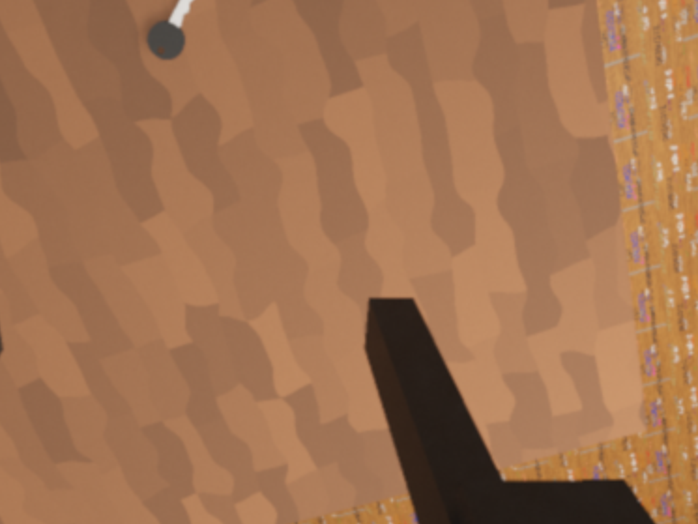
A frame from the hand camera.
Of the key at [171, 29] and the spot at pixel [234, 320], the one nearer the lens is the key at [171, 29].
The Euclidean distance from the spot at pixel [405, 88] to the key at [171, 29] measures 5 inches.
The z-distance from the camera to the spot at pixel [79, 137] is 14 inches.
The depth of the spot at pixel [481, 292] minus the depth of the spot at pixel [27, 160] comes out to 3 inches.
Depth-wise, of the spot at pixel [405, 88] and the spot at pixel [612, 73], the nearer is the spot at pixel [405, 88].
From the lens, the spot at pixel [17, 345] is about 17 inches away.
